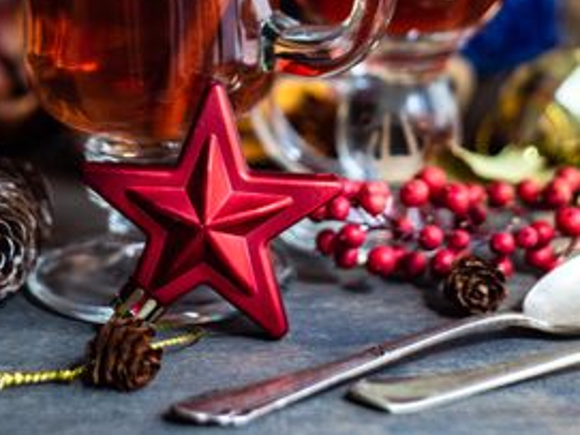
- Along the viewing direction, how far away is the red star ornament?
Options: 149.6 cm | 93.1 cm | 58.0 cm | 36.1 cm
- 58.0 cm
- How much distance lies between the metal spoon handle at [326, 376] and the small pine cone at [9, 176], point to point?
Options: 7.0 cm | 11.9 cm | 4.1 cm
- 11.9 cm
- please estimate depth for the small pine cone at [9, 176]
Options: 22.1 cm | 37.3 cm | 63.1 cm
- 63.1 cm
- How far back from the lens is the spot at [165, 78]?
Options: 85.5 cm | 59.5 cm
- 59.5 cm
- Which lies at the greater depth: the spot at [495, 39] or the metal spoon handle at [326, 376]?
Options: the metal spoon handle at [326, 376] | the spot at [495, 39]
- the spot at [495, 39]
- I'm wondering how far the spot at [495, 39] is from the red star ornament at [212, 217].
Options: 24.9 cm | 16.2 cm
- 24.9 cm
